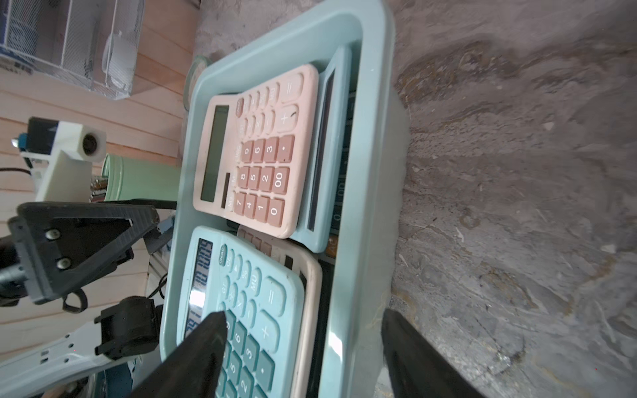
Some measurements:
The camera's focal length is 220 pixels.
- By how much, and which way, is the pale teal storage box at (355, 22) off to the side of the gripper?
- 0.026m right
- Is the tool tip left of the pale teal calculator at (235, 281)? True or false?
- false
- please estimate depth for the pale teal calculator at (235, 281)
- 0.164m
